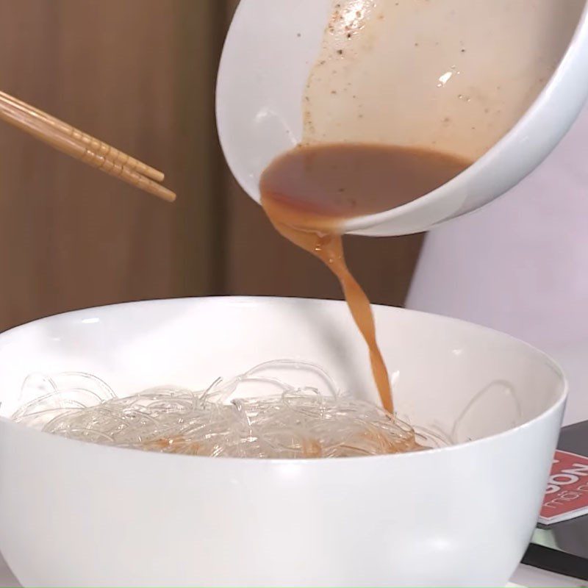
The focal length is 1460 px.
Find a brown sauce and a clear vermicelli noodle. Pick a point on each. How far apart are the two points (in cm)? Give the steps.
Brown sauce: at (343, 196), depth ≈ 54.6 cm
Clear vermicelli noodle: at (221, 418), depth ≈ 52.4 cm
Difference across the image ≈ 9.2 cm
Depth difference = 54.6 - 52.4 = 2.2 cm
Straight-line distance = √(difference across the image² + depth difference²) = √(9.2² + 2.2²) = 9.5 cm
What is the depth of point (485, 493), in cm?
39.4
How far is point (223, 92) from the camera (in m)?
0.588
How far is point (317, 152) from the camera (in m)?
0.573
